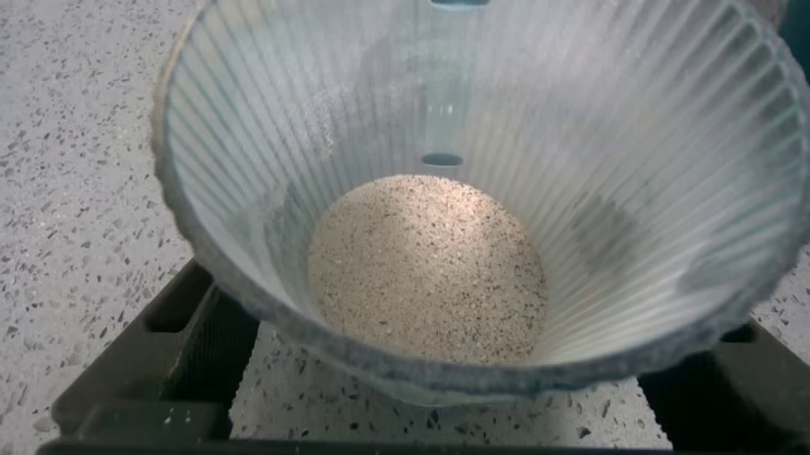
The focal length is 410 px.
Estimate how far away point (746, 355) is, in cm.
7.1
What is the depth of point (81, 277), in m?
0.156
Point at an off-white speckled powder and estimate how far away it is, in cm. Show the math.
Location: (428, 282)
Endpoints: (313, 239), (546, 293)
Apparent size = sqrt((546 - 313)^2 + (293 - 239)^2) = 239 px
Physical size: about 8.7 cm
Depth = focal length * physical size / apparent size = 410 * 8.7 / 239 = 14.9 cm
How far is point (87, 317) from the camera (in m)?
0.148
